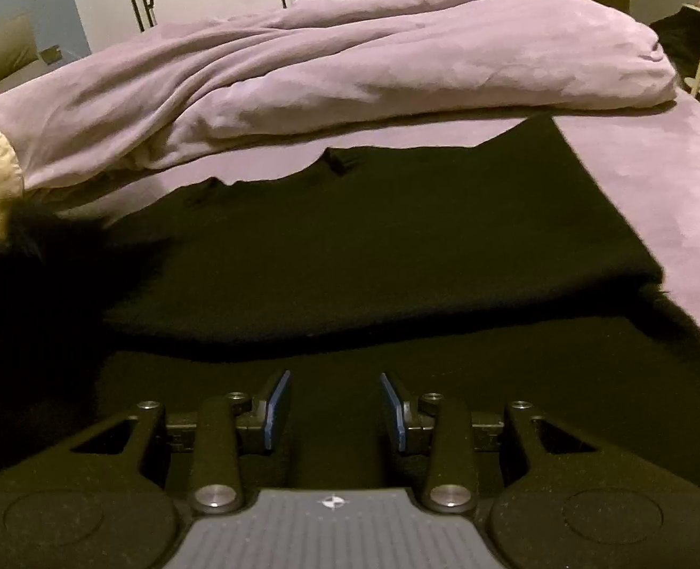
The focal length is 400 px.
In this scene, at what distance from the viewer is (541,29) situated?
425 mm

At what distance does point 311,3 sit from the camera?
666mm

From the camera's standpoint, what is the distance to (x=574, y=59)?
16.22 inches

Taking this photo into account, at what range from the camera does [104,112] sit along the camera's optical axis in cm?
48.1

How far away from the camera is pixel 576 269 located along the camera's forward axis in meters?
0.228

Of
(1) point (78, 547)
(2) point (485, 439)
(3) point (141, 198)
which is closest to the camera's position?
(1) point (78, 547)

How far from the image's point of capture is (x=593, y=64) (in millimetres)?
407

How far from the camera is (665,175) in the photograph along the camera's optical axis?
321mm

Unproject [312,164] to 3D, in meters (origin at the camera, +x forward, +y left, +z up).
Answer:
(0.425, 0.040, 0.132)

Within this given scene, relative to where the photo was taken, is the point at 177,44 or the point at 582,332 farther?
the point at 177,44

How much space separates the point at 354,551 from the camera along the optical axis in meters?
0.046

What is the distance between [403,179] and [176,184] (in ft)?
1.014

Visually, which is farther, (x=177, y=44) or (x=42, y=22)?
(x=42, y=22)

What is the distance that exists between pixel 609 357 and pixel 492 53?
1.370ft

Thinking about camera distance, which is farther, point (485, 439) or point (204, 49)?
point (204, 49)

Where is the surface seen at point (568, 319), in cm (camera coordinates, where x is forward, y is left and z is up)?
(21.6, -13.2, -2.1)

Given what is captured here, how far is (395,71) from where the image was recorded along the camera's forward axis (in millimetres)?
451

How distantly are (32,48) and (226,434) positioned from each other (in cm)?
196.5

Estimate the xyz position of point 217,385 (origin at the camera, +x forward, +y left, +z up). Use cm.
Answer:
(22.7, 8.0, -6.1)

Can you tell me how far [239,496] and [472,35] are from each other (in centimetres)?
57.4

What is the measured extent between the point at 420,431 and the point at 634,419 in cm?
15.0

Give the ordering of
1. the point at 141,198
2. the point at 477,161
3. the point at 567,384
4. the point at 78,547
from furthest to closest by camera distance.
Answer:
the point at 141,198
the point at 477,161
the point at 567,384
the point at 78,547

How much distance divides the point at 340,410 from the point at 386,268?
0.111 m
